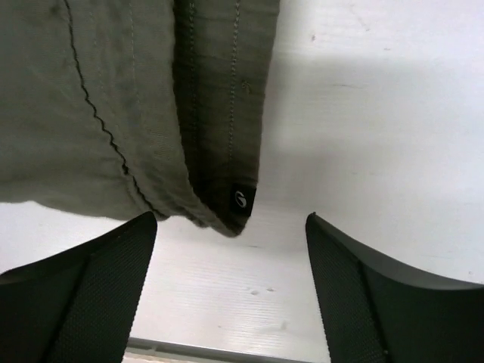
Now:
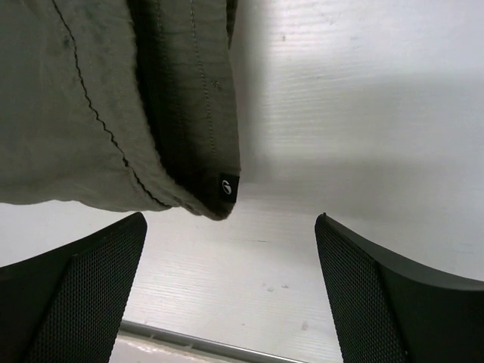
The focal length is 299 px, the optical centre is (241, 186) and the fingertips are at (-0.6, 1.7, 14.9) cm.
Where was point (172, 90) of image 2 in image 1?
[190, 86]
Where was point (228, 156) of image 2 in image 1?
[246, 166]
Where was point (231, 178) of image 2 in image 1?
[247, 189]
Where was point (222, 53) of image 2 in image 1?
[266, 51]
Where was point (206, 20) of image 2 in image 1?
[255, 10]
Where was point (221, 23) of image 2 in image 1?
[274, 16]
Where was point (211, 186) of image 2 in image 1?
[218, 196]
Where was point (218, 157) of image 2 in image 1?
[235, 166]
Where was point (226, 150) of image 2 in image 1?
[245, 159]
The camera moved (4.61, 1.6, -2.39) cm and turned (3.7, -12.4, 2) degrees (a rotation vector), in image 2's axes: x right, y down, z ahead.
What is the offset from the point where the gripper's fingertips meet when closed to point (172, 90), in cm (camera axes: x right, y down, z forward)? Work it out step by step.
Same point in image 1: (190, 86)
Lens distortion: small
Without the rotation = (190, 86) rotated by (-3.7, 12.4, -2) degrees = (253, 109)
Shift in x = 253 − 172 = 81 px
Pixels from centre = 253 − 241 = 12 px
Depth = (focal length × move right − pixels from centre × move ahead) / shift = (299 × 4.61 − 12 × (-2.39)) / 81 = (1378.39 − (-28.68)) / 81 = 1407.07 / 81 = 17.4 cm
Right of the camera = (x − centre x) × depth / focal length = (172 − 241) × 17.4 / 299 = -4.0 cm
Down from the camera = (y − centre y) × depth / focal length = (90 − 186) × 17.4 / 299 = -5.6 cm
Offset = (right, down, depth) − fingertips = (-4.0, -5.6, 17.4) − (-0.6, 1.7, 14.9) = (-3.4, -7.3, 2.5) cm
Would the fingertips close on that exact spot? no
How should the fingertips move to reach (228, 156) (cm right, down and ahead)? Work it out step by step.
Same point in image 1: (246, 166)
Lens distortion: small
Without the rotation = (246, 166) rotated by (-3.7, 12.4, -2) degrees = (312, 184)
Shift in x = 312 − 228 = 84 px
Pixels from centre = 312 − 241 = 71 px
Depth = (focal length × move right − pixels from centre × move ahead) / shift = (299 × 4.61 − 71 × (-2.39)) / 84 = (1378.39 − (-169.69)) / 84 = 1548.08 / 84 = 18.4 cm
Right of the camera = (x − centre x) × depth / focal length = (228 − 241) × 18.4 / 299 = -0.8 cm
Down from the camera = (y − centre y) × depth / focal length = (156 − 186) × 18.4 / 299 = -1.8 cm
Offset = (right, down, depth) − fingertips = (-0.8, -1.8, 18.4) − (-0.6, 1.7, 14.9) = (-0.2, -3.5, 3.5) cm
Would the fingertips close on that exact spot? no
